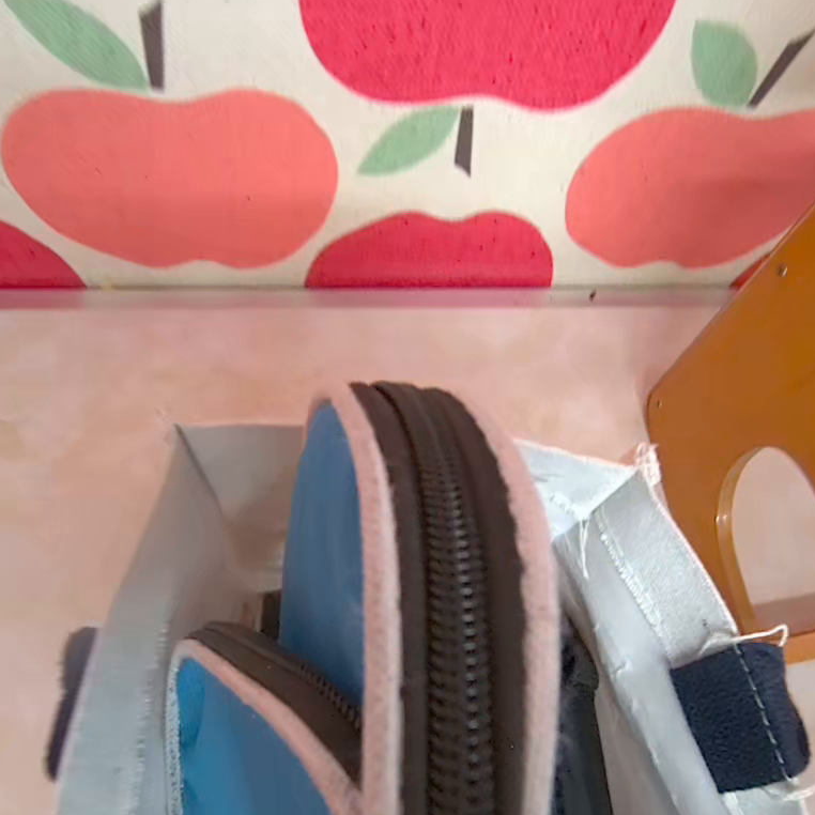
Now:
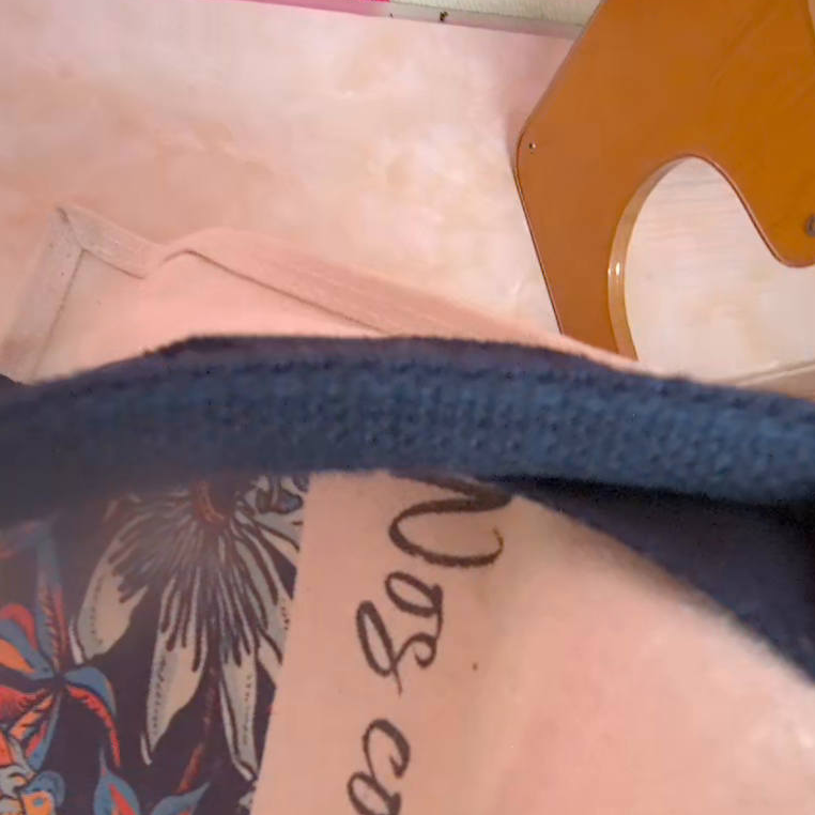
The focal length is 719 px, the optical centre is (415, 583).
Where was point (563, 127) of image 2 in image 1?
[682, 399]
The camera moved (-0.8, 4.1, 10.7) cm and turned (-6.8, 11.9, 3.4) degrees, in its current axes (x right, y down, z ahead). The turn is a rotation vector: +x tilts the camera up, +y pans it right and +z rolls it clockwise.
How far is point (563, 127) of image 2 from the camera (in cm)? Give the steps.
Match in image 1: (682, 399)
Lens distortion: small, but non-square pixels can throw off triangulation
Depth by eye ≈ 36.1 cm
